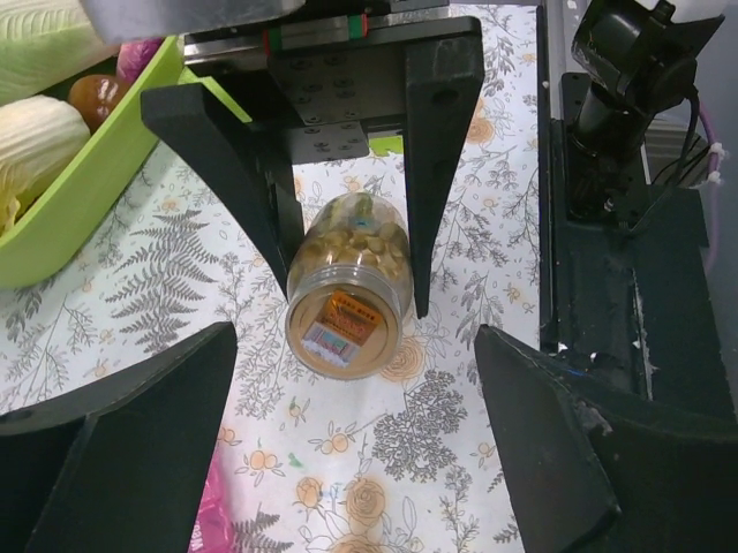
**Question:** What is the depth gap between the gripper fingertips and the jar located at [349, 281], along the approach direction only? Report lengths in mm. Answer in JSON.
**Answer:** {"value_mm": 12}

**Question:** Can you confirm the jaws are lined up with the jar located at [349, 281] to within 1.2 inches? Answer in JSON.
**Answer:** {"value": true}

